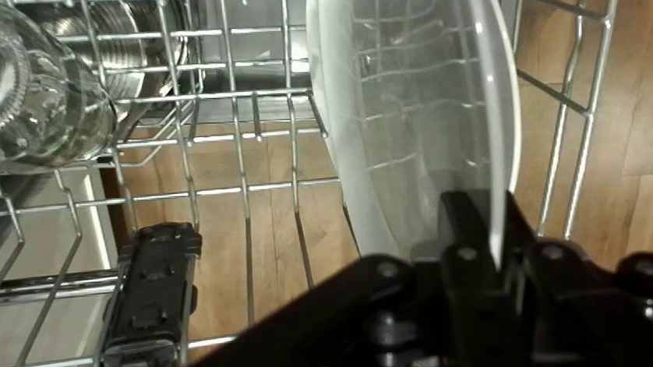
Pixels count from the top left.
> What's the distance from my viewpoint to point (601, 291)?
~10.2 cm
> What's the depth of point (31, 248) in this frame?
~69.3 cm
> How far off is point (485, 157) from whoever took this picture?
~15.2 cm
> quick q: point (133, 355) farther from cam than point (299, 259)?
no
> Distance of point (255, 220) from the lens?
~115.6 cm
